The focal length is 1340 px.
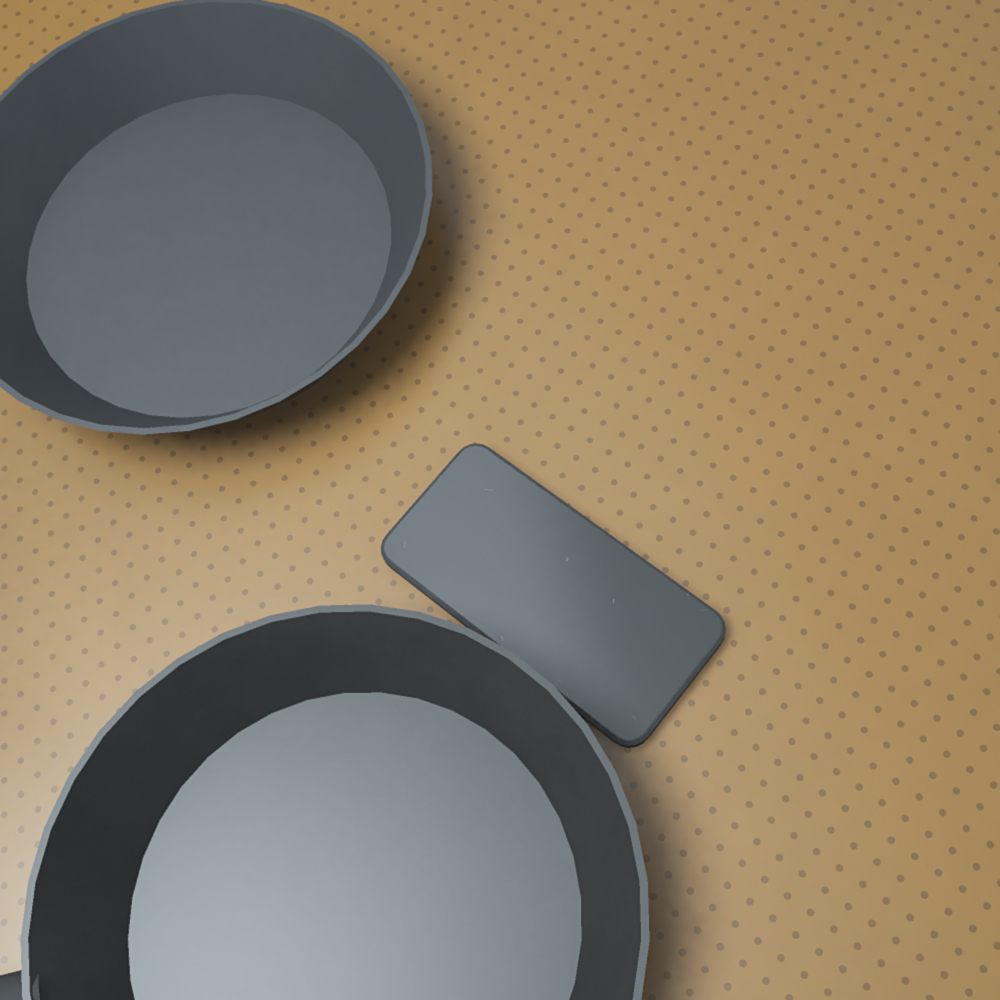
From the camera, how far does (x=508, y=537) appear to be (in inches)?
23.27

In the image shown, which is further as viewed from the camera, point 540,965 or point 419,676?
point 419,676

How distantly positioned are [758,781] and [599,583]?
10.5 centimetres

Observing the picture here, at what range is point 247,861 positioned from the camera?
0.556 metres

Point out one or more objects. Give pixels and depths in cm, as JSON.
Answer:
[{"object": "phone", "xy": [555, 593], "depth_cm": 57.9}]

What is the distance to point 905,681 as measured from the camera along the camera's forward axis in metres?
0.558

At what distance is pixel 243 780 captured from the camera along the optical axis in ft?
1.866

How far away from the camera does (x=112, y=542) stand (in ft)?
2.035

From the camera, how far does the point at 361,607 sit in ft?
1.797

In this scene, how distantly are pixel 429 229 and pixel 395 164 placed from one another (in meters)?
0.035

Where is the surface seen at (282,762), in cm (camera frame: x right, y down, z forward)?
(-9.2, 11.1, 57.0)

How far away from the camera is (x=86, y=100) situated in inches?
27.11

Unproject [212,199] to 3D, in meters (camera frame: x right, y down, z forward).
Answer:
(-0.145, -0.152, 0.679)

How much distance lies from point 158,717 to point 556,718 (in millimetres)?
164

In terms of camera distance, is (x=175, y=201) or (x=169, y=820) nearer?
(x=169, y=820)

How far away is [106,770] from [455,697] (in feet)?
0.474

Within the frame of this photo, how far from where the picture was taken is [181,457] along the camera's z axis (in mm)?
632

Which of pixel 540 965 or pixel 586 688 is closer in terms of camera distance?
pixel 540 965
